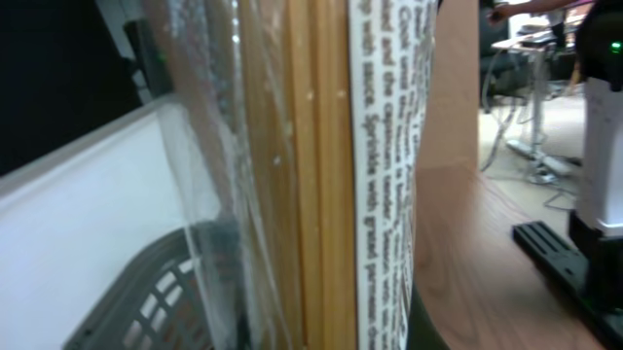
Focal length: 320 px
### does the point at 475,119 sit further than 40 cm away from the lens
Yes

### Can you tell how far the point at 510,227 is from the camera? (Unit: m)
0.682 m

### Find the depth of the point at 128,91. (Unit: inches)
31.8 in

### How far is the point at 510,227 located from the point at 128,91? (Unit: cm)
97.0 cm

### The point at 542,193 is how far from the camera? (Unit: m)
2.090 m

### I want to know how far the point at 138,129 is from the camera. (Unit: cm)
71.1 cm

